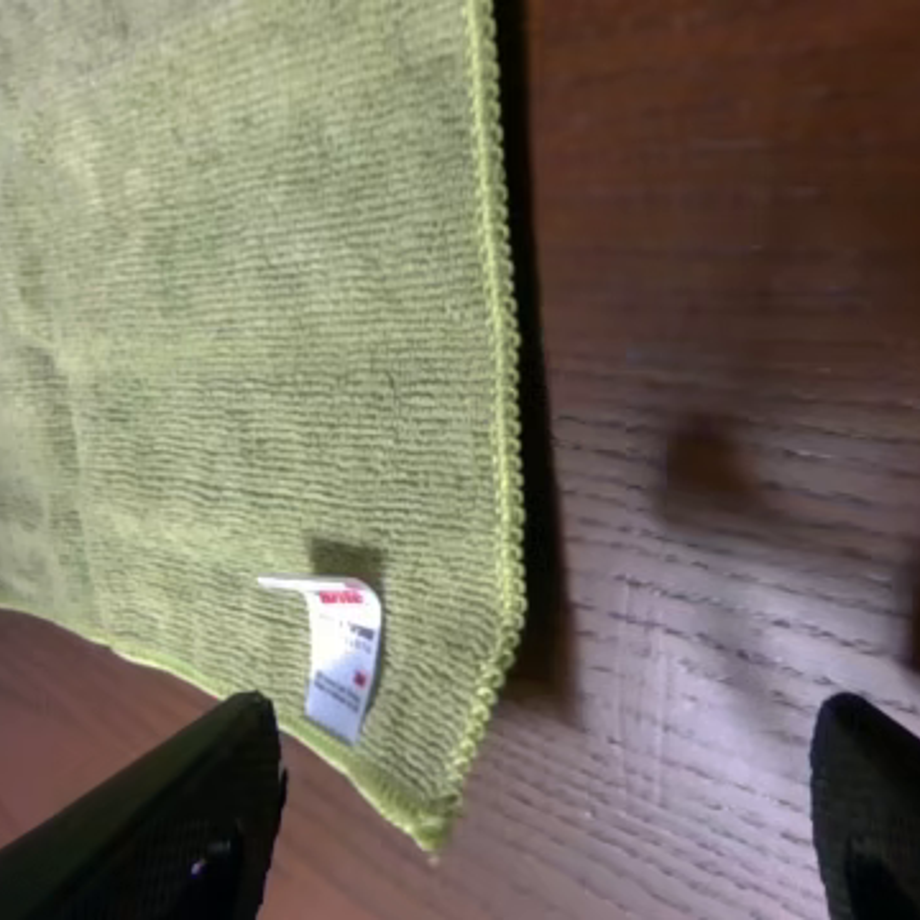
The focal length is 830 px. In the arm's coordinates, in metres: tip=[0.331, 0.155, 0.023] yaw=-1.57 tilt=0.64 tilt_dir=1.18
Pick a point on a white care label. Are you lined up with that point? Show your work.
White care label: at (343, 601)
Spot straight below the gripper: (672, 652)
Error right in the picture ~ -0.069 m
Error up in the picture ~ -0.007 m (measured parallel to the ground, though from here the point appears above the landing spot)
Picture right, in the arm's axes = (cos(yaw), sin(yaw)) = (cos(-1.57), sin(-1.57)) = (0.001, -1.000)
Picture up, in the arm's axes = (-sin(yaw), cos(yaw)) = (1.000, 0.001)
Move = error right * picture right + error up * picture up = -0.069 * (0.001, -1.000) + (-0.007) * (1.000, 0.001) = (-0.007, 0.069) m
Goal = tip + move = (0.331, 0.155) + (-0.007, 0.069) = (0.324, 0.224) m
Distance to move = sqrt((-0.007)**2 + 0.069**2) = 0.069 m
Lined up (within 0.02 m)? 0.069 >= 0.02, so no
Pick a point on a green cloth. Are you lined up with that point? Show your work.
Green cloth: at (162, 192)
Spot straight below the gripper: (672, 652)
Error right in the picture ~ -0.121 m
Error up in the picture ~ 0.073 m
Picture right, in the arm's axes = (cos(yaw), sin(yaw)) = (cos(-1.57), sin(-1.57)) = (0.001, -1.000)
Picture up, in the arm's axes = (-sin(yaw), cos(yaw)) = (1.000, 0.001)
Move = error right * picture right + error up * picture up = -0.121 * (0.001, -1.000) + 0.073 * (1.000, 0.001) = (0.073, 0.121) m
Goal = tip + move = (0.331, 0.155) + (0.073, 0.121) = (0.404, 0.276) m
Distance to move = sqrt(0.073**2 + 0.121**2) = 0.141 m
Lined up (within 0.02 m)? 0.141 >= 0.02, so no
